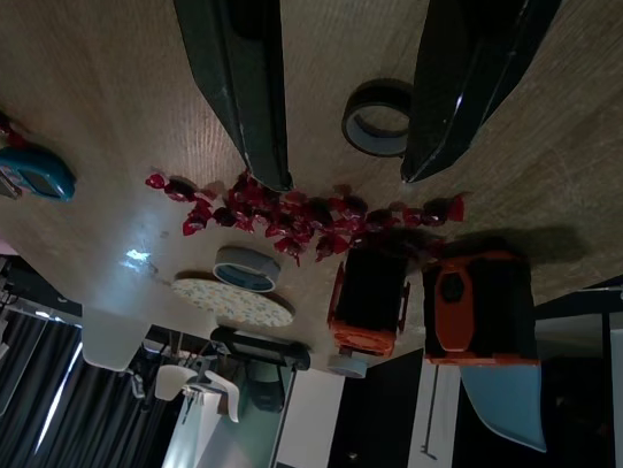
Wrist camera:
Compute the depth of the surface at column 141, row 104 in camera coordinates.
32 cm.
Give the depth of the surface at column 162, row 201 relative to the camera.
45 cm.
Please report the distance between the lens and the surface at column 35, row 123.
37 cm.
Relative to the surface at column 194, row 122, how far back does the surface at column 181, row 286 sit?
37 cm.
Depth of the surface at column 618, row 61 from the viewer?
21 cm.
